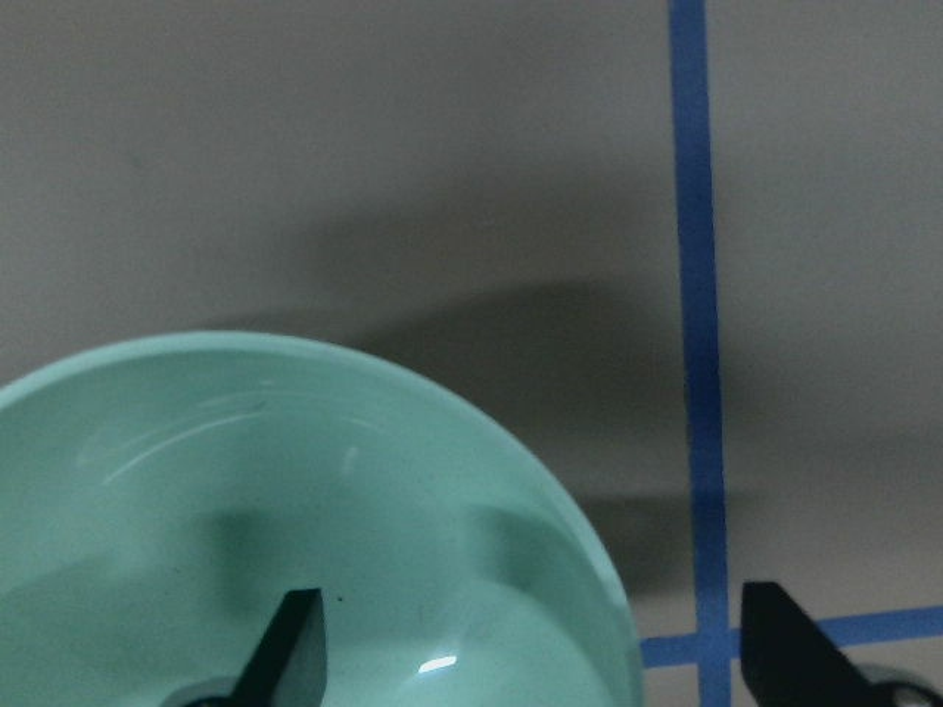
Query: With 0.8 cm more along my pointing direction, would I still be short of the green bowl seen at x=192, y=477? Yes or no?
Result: yes
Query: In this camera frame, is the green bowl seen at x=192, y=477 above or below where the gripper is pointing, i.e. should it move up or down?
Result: up
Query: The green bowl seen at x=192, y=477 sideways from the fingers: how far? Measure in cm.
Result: 8.6 to the left
